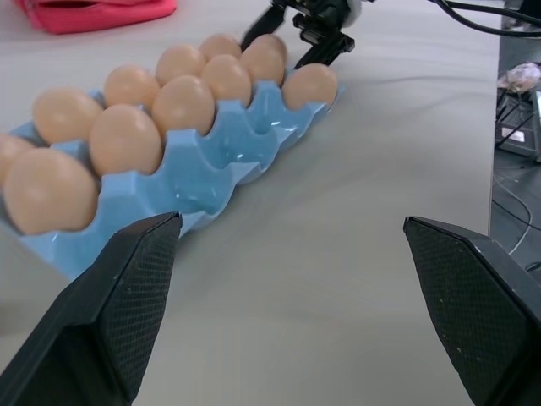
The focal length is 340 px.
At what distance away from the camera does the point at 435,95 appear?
31.5cm

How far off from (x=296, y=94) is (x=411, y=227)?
174mm

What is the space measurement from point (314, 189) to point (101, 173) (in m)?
0.127

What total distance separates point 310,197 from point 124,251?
157mm

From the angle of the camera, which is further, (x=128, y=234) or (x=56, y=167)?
(x=56, y=167)

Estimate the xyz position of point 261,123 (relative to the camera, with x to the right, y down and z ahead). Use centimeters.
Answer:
(-0.6, -5.7, 23.2)

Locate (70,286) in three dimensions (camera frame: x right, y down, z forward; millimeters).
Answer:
(-38, 16, 63)

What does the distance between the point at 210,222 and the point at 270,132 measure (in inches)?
2.81

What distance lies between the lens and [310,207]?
0.208 metres

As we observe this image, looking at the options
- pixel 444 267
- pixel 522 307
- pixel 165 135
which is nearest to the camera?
pixel 522 307

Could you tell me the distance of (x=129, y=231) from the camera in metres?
0.078

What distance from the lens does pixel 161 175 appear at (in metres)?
0.179

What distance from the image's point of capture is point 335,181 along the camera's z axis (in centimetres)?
22.7

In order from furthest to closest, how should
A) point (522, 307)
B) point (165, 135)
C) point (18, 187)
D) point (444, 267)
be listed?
point (165, 135), point (18, 187), point (444, 267), point (522, 307)

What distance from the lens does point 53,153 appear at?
154mm

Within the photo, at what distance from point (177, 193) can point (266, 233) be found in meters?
0.055

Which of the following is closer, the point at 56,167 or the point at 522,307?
the point at 522,307

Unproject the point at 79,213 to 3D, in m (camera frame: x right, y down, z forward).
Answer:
(-0.089, 0.004, 0.155)

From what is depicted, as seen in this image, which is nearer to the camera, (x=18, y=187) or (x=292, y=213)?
(x=18, y=187)

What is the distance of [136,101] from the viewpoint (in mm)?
212

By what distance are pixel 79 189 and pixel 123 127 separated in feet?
0.127

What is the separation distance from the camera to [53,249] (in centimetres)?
14.0

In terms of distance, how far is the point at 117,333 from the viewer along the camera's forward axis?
0.200 ft
